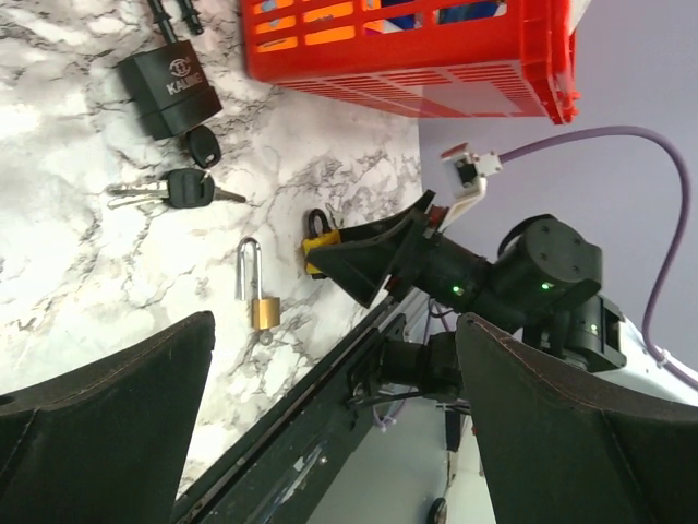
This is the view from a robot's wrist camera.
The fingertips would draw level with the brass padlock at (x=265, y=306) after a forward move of 134 mm.
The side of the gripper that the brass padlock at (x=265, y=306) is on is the left.
